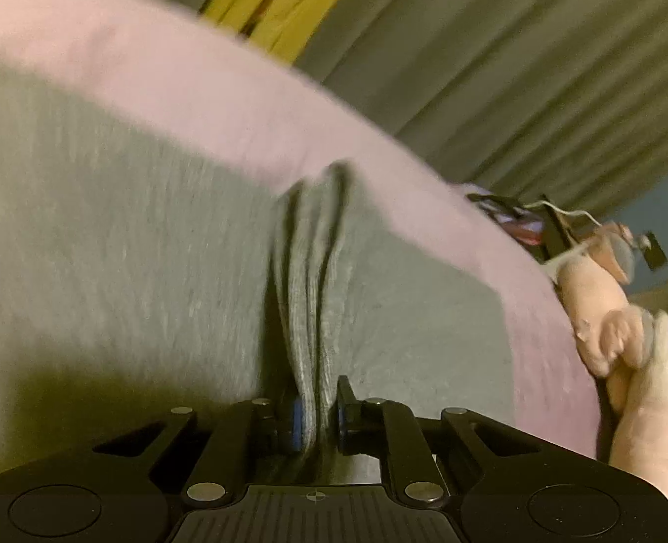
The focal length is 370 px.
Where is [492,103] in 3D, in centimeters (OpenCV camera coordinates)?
(52.8, -56.9, 107.9)

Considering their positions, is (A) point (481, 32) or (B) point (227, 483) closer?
(B) point (227, 483)

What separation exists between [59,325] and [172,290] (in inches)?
2.11

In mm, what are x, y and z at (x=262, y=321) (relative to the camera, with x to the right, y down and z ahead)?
(-34, 24, 177)

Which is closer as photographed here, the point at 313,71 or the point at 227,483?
the point at 227,483

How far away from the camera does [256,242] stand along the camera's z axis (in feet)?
0.63

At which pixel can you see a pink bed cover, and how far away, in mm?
(195, 93), 225 mm

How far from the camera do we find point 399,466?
0.07m

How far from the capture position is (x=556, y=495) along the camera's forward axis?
5.1 centimetres

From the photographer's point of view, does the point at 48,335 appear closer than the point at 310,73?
Yes

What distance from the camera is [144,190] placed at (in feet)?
0.51

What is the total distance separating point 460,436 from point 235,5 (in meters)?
1.04

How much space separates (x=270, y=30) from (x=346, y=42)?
23.2cm

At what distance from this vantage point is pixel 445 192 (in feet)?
1.39

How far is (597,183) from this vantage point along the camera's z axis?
1340 millimetres

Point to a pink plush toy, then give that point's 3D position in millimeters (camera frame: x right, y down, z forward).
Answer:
[630, 345], at (516, 115, 486)

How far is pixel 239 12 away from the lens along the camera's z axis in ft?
2.55

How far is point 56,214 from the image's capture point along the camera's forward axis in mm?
123

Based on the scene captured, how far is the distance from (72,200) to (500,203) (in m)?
1.04
